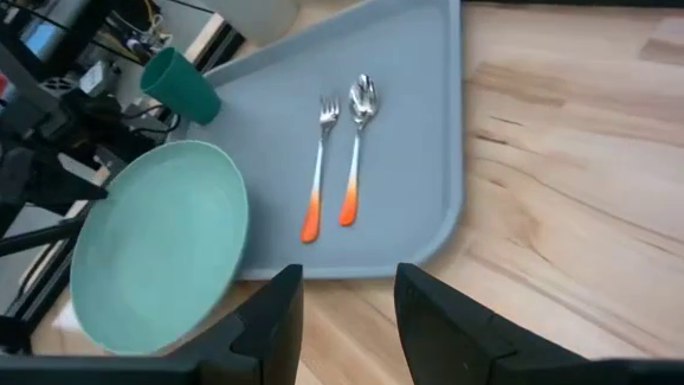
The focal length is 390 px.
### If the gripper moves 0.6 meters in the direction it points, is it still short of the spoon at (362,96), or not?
Nope

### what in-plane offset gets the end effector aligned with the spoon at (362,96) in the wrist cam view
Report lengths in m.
right 0.043, then up 0.030

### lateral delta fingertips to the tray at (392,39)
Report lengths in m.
right 0.083

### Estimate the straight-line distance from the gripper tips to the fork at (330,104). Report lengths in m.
0.394

